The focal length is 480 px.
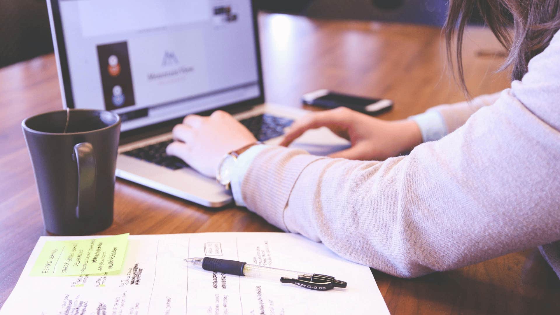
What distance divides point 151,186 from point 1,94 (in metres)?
0.63

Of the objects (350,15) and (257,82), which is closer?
(257,82)

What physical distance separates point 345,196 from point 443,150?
0.38ft

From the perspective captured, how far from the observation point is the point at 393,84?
1310 mm

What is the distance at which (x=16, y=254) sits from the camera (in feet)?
1.69

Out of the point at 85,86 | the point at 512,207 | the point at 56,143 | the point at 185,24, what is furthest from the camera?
the point at 185,24

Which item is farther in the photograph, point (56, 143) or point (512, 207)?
point (56, 143)

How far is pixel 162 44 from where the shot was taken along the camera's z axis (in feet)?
2.90

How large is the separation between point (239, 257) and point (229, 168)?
173mm

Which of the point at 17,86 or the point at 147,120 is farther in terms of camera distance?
the point at 17,86

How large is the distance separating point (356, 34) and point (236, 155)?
4.62 feet

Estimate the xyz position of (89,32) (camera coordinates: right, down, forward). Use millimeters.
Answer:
(-308, -202, 771)

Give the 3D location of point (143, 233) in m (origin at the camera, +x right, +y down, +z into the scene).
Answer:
(-0.16, 0.09, 0.57)

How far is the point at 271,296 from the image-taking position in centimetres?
45

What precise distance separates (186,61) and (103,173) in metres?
0.43

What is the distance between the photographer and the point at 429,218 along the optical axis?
1.51 feet

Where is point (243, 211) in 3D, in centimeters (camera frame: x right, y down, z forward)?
(-5, 7, 63)

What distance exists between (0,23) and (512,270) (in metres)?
0.87

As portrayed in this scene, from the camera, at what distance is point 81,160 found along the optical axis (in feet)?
1.64

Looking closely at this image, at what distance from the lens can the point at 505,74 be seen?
66 centimetres

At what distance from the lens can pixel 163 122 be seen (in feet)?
2.92

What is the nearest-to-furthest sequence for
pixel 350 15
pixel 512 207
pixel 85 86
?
pixel 512 207 < pixel 85 86 < pixel 350 15

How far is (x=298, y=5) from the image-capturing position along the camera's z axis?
8.32 feet
